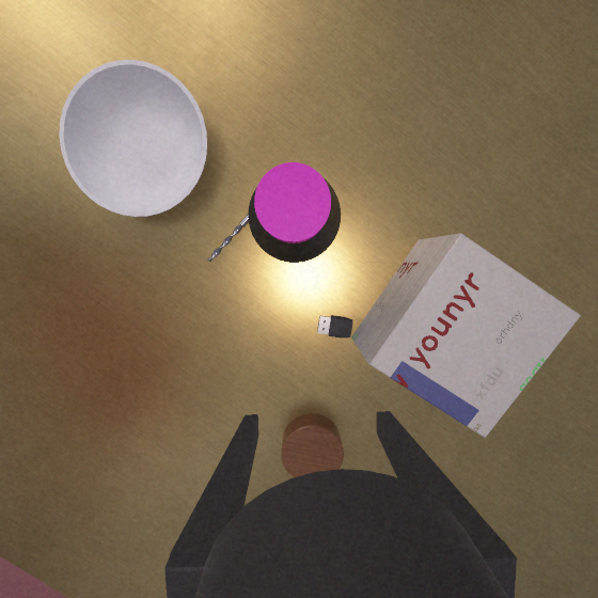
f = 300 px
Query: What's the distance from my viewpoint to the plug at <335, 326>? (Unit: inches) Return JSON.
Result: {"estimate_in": 9.5}
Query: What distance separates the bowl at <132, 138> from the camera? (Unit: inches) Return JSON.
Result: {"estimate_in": 8.9}
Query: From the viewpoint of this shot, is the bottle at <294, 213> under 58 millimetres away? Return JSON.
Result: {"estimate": false}
